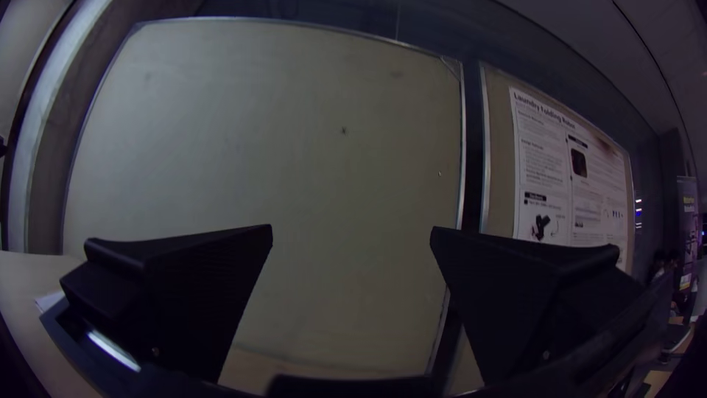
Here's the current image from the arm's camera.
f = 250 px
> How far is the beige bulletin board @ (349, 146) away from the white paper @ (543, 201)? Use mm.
710
